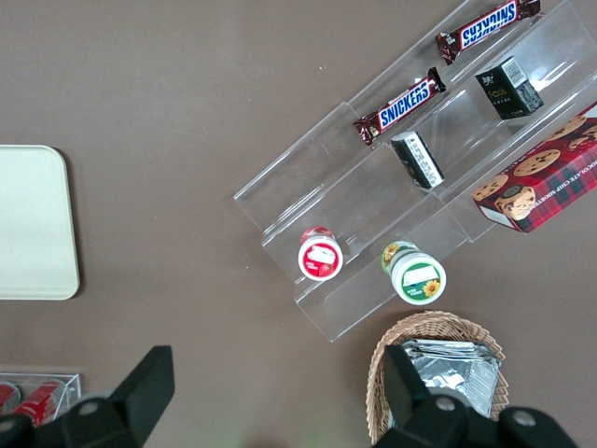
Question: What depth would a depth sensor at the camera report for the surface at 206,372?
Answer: 65.6 cm

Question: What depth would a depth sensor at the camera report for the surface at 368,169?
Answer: 58.6 cm

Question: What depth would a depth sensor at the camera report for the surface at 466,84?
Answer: 55.8 cm

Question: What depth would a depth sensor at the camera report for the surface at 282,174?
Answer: 58.8 cm

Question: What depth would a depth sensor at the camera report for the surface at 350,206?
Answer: 60.1 cm

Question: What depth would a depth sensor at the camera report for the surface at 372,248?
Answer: 59.1 cm

